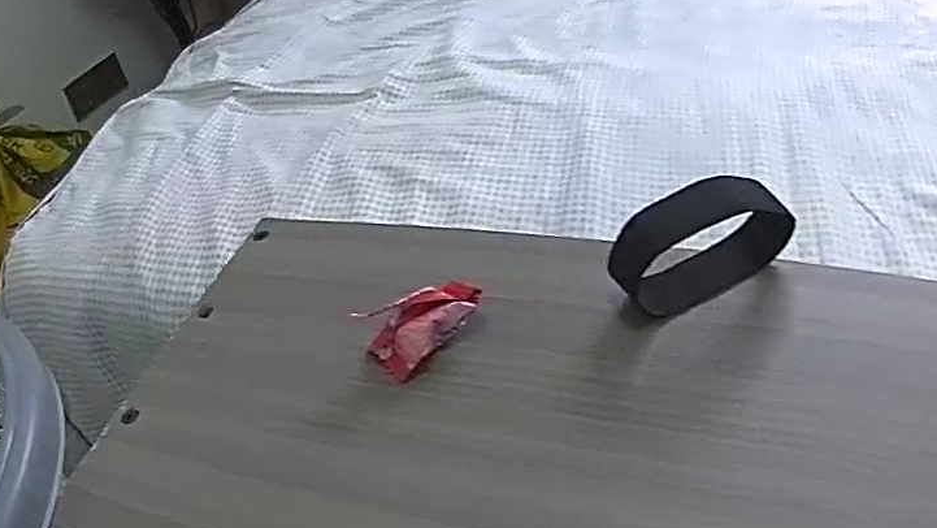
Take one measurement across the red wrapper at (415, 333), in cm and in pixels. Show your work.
Actual span ≈ 3.9 cm
Edge pixels: (368, 351), (471, 313)
Span in the image = √((471 - 368)² + (351 - 313)²) = 110 px
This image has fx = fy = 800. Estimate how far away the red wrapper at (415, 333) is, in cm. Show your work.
Distance = focal length · actual span / span in the image = 800 · 3.9 / 110 = 28.4 cm
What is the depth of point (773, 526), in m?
0.203
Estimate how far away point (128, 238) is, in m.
0.557
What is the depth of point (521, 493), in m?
0.230
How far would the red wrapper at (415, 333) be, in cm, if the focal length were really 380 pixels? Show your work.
Distance = focal length · actual span / span in the image = 380 · 3.9 / 110 = 13.5 cm
